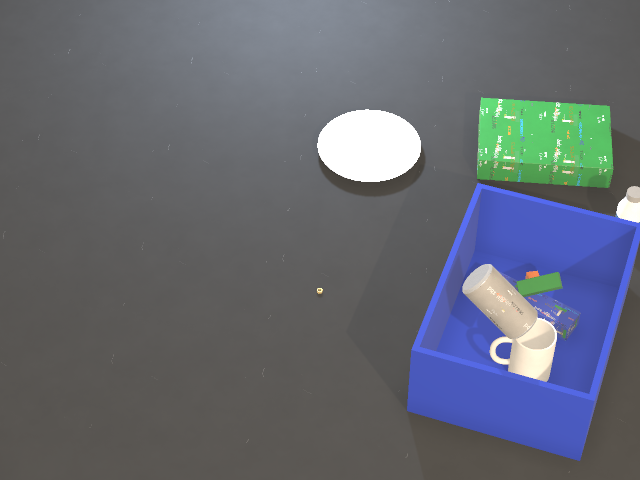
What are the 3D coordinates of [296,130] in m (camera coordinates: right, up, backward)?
(-0.048, 0.223, -2.865)

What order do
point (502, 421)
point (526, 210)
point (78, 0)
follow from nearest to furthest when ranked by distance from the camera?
point (502, 421)
point (526, 210)
point (78, 0)

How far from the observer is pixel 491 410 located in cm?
231.6

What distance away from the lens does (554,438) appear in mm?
2311

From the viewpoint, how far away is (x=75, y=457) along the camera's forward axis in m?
2.340

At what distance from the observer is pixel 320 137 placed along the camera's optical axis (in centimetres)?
282.6

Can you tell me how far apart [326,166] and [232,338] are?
46.4 centimetres

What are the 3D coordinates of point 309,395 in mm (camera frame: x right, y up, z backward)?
(-18, -267, -2422)

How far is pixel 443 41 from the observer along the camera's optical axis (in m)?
3.050

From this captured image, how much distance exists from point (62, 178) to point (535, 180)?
3.049ft

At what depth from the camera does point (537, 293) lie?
250.3 cm

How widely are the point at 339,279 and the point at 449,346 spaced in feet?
0.819

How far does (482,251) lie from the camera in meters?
2.635

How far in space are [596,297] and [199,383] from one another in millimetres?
736

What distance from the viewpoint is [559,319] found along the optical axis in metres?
2.482

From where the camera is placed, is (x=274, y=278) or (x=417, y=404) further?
(x=274, y=278)

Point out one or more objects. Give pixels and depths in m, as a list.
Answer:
- mug [530,351]: 2.353 m
- plate [369,145]: 2.829 m

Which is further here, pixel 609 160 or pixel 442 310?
pixel 609 160
